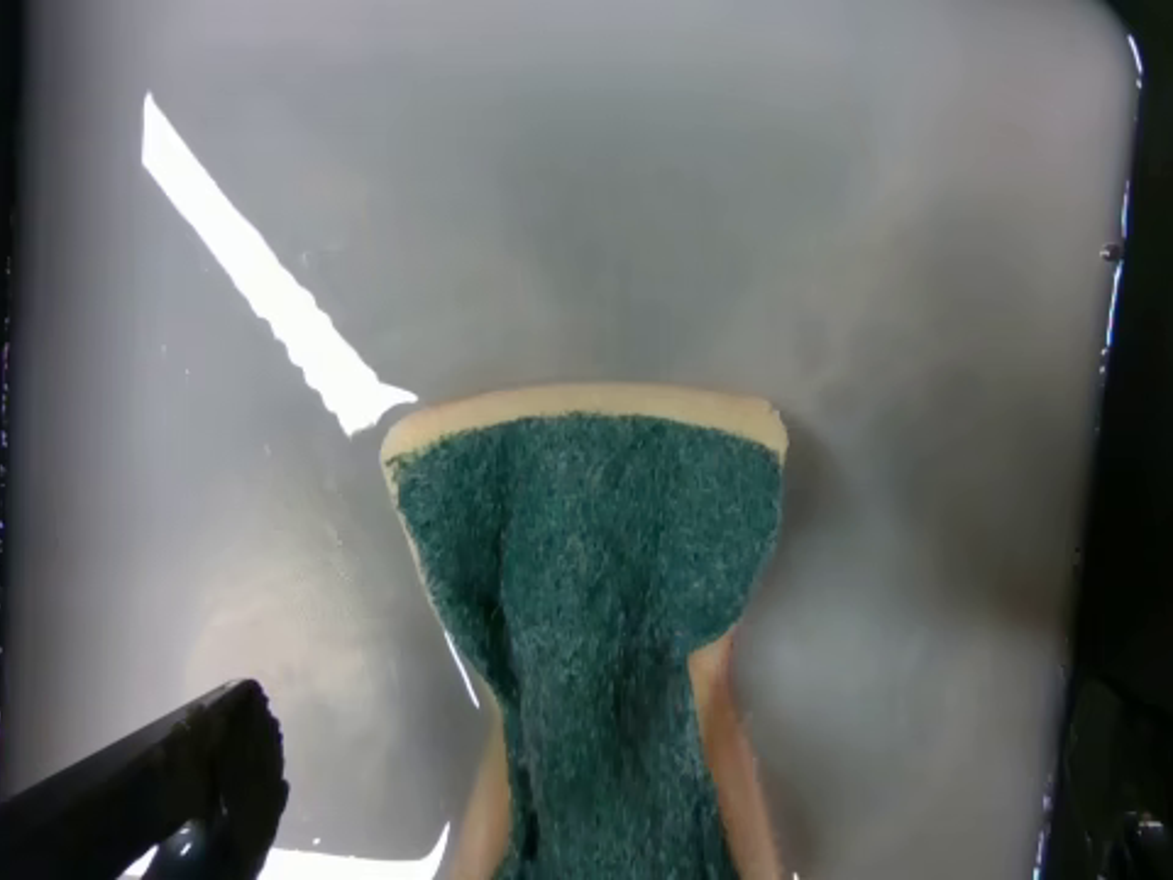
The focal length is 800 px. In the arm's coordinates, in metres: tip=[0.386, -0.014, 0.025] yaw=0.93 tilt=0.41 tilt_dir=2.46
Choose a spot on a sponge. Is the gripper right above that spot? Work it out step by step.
Sponge: at (590, 492)
Where the gripper would land: (667, 695)
Offset right in the picture ≈ -0.011 m
Offset up in the picture ≈ 0.027 m
Picture right, in the arm's axes = (cos(yaw), sin(yaw)) = (cos(0.93), sin(0.93)) = (0.598, 0.802)
Picture up, in the arm's axes = (-sin(yaw), cos(yaw)) = (-0.802, 0.598)
Move = offset right * picture right + offset up * picture up = -0.011 * (0.598, 0.802) + 0.027 * (-0.802, 0.598) = (-0.028, 0.007) m
Target = tip + move = (0.386, -0.014) + (-0.028, 0.007) = (0.358, -0.007) m
Distance to move = sqrt((-0.028)^2 + 0.007^2) = 0.029 m
Lined up (within 0.02 m)? 0.029 >= 0.02, so no
